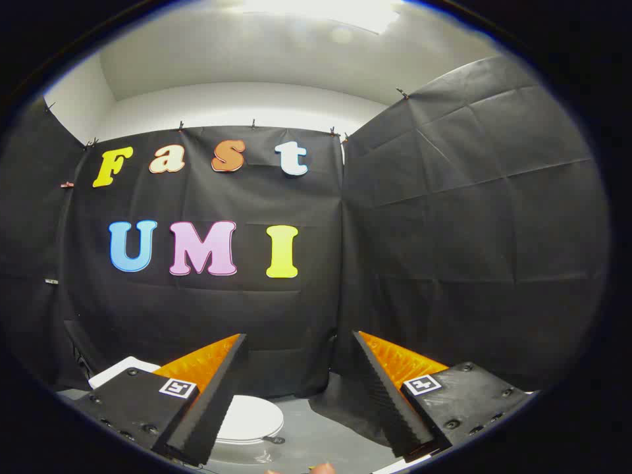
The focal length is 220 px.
What depth does the camera see point column 406, row 170 at?
Answer: 878 millimeters.
Please determine how far apart point column 236, row 237 and point column 361, row 214 are.
Answer: 654 millimeters.
How far off is point column 212, row 202 from point column 370, row 172?
Answer: 859 millimeters.
Need depth of point column 212, row 202 from the camera.
Answer: 1036 millimeters.
